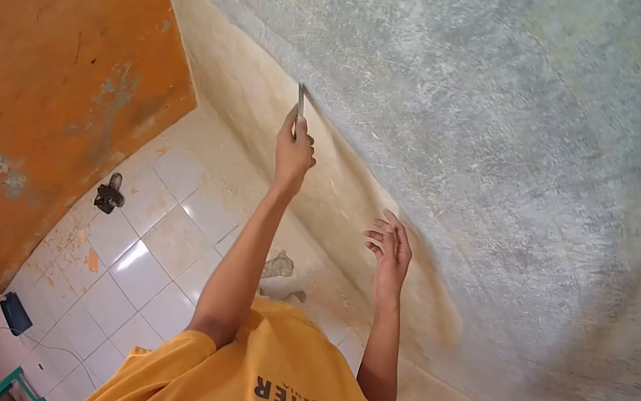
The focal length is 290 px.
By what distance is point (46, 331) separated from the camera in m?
1.082

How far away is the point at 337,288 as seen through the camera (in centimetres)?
157.7

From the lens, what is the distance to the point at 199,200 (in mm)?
1496

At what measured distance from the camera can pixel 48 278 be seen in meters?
1.141

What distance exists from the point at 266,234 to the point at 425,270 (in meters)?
0.407

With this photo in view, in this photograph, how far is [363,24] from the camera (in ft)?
1.015

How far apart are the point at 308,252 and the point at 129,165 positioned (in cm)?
117.1

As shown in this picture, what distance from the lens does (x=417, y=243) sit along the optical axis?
585 millimetres

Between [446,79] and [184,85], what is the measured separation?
1387 mm

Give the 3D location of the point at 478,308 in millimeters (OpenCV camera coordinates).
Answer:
(340, 223, 506)

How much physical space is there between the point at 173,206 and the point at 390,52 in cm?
146.8

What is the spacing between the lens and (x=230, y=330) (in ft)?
1.247

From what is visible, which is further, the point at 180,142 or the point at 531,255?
the point at 180,142

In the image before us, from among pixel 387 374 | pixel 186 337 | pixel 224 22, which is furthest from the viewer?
pixel 224 22

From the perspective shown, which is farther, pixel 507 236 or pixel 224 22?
pixel 224 22

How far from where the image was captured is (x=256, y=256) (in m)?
0.418

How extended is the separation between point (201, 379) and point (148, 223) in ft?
4.722

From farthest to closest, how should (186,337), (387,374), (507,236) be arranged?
(387,374)
(507,236)
(186,337)

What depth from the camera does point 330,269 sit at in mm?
1560

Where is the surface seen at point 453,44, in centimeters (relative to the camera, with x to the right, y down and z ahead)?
(14.0, -15.7, 23.5)

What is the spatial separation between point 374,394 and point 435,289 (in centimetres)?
32.1

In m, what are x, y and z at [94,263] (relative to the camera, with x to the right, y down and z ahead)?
(-1.338, 0.382, 1.275)

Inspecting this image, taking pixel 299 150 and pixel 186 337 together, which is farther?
pixel 299 150
